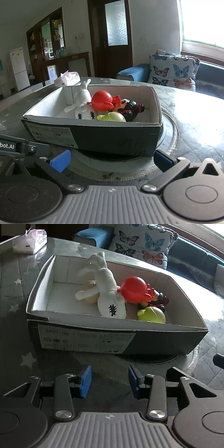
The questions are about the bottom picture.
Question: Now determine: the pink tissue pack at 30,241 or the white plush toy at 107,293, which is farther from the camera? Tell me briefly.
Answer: The pink tissue pack is deeper.

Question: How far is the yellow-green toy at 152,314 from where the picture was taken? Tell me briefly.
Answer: Roughly 0.259 metres from the viewpoint.

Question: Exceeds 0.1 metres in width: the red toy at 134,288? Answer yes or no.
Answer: no

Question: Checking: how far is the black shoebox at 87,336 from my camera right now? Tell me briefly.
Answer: Approximately 0.196 metres.

